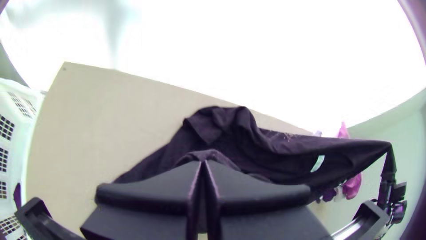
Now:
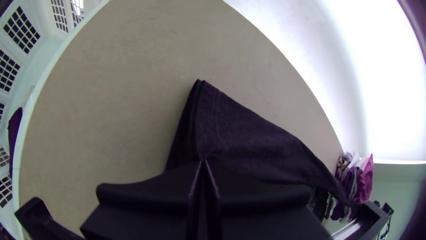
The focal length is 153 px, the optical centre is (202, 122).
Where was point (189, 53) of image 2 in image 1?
[87, 129]
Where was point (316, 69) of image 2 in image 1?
[228, 74]
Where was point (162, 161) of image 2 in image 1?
[91, 200]
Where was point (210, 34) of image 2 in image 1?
[99, 106]
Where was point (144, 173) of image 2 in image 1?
[85, 209]
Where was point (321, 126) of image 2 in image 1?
hidden
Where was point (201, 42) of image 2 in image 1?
[94, 117]
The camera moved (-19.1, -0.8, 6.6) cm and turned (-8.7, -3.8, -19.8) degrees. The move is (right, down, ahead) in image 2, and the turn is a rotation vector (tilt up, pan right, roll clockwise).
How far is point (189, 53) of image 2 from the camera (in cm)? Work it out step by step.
Match in image 1: (87, 129)
Lens distortion: too large to triangulate
Depth by eye ≈ 20.2 cm
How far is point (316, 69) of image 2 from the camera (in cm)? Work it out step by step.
Match in image 1: (228, 74)
Lens distortion: too large to triangulate
Depth by eye ≈ 36.4 cm
